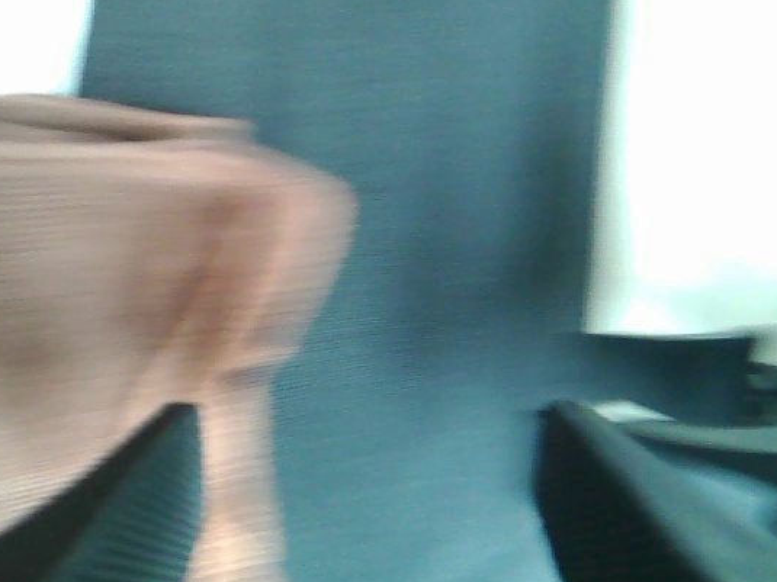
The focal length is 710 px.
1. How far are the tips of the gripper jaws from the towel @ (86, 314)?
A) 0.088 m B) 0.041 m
A
